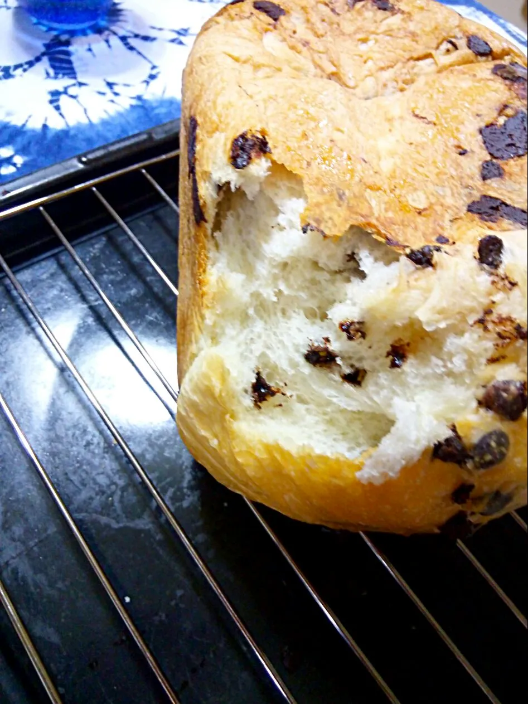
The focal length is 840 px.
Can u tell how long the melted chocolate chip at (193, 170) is Best guess, 1.2 inches.
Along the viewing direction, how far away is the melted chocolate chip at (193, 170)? The depth is 9.1 inches.
